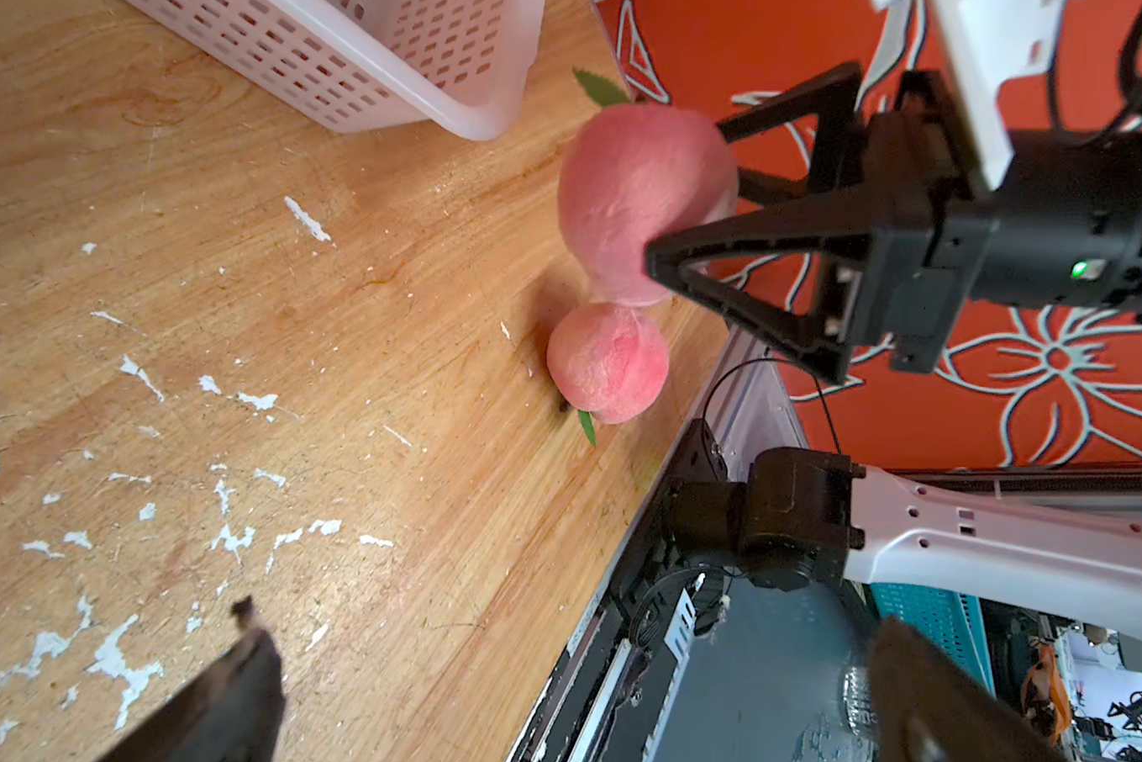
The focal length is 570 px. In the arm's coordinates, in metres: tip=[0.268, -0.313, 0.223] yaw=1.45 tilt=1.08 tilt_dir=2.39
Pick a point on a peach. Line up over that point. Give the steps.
Peach: at (607, 344)
Where the gripper would land: (182, 590)
Error right in the picture ≈ 0.198 m
Error up in the picture ≈ 0.128 m
Picture right, in the arm's axes = (cos(yaw), sin(yaw)) = (cos(1.45), sin(1.45)) = (0.121, 0.993)
Picture up, in the arm's axes = (-sin(yaw), cos(yaw)) = (-0.993, 0.121)
Move = error right × picture right + error up × picture up = 0.198 × (0.121, 0.993) + 0.128 × (-0.993, 0.121) = (-0.103, 0.212) m
Target = tip + move = (0.268, -0.313) + (-0.103, 0.212) = (0.165, -0.101) m
Length of the move = √((-0.103)² + 0.212²) = 0.236 m
Already lined up (within 0.02 m)? 0.236 ≥ 0.02, so no
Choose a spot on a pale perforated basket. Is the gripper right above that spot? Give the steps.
Pale perforated basket: at (377, 50)
Where the gripper would land: (182, 590)
Error right in the picture ≈ 0.001 m
Error up in the picture ≈ 0.180 m
Picture right, in the arm's axes = (cos(yaw), sin(yaw)) = (cos(1.45), sin(1.45)) = (0.121, 0.993)
Picture up, in the arm's axes = (-sin(yaw), cos(yaw)) = (-0.993, 0.121)
Move = error right × picture right + error up × picture up = 0.001 × (0.121, 0.993) + 0.180 × (-0.993, 0.121) = (-0.179, 0.023) m
Target = tip + move = (0.268, -0.313) + (-0.179, 0.023) = (0.089, -0.290) m
Length of the move = √((-0.179)² + 0.023²) = 0.180 m
Lined up (within 0.02 m)? 0.180 ≥ 0.02, so no
